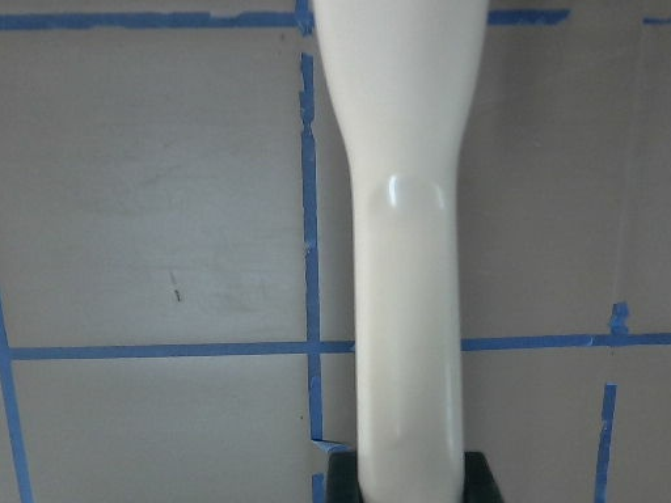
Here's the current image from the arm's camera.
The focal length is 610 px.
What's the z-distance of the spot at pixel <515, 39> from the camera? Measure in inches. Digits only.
16.8
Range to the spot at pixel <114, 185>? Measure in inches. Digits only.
17.7
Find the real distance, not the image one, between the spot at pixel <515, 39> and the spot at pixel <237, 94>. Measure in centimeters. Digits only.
19.8
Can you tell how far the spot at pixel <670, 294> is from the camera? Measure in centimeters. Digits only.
46.5
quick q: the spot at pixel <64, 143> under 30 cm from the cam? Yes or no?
no
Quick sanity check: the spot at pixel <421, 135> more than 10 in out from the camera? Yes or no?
no
